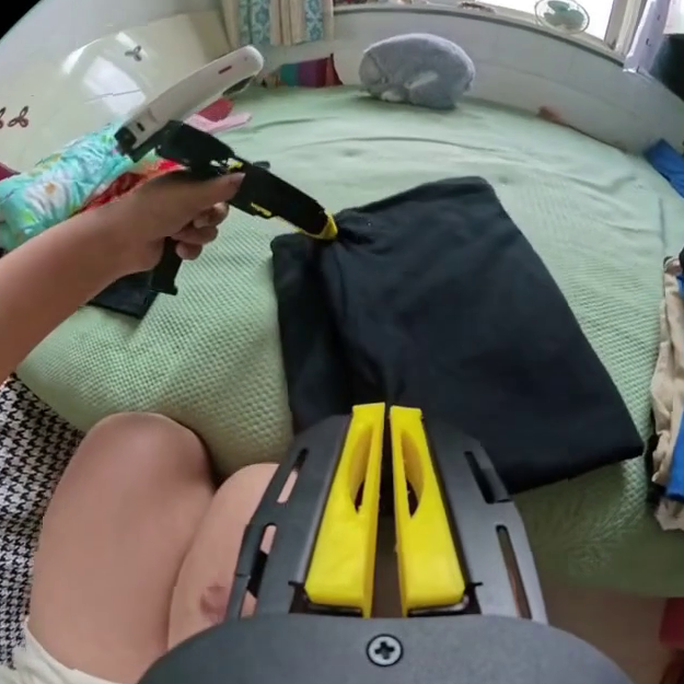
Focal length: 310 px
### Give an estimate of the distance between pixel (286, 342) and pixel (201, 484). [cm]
About 15 cm.

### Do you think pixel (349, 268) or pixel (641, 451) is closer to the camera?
Pixel (641, 451).

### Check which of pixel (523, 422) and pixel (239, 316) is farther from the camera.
Pixel (239, 316).

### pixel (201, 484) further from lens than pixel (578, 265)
No.

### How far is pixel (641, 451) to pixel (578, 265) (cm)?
About 26 cm.

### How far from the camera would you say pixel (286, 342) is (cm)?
About 29 cm.

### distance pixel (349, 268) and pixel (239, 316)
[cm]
About 13 cm.

